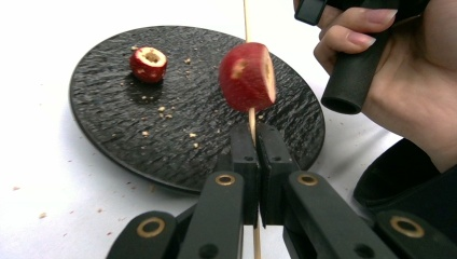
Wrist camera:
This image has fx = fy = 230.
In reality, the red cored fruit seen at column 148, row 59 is 2.8 centimetres wide.
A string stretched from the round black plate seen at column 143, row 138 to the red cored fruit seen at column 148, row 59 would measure 8.2 centimetres.
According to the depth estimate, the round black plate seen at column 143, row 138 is 15.6 centimetres from the camera.
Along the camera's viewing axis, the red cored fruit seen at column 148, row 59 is 20.2 centimetres out.
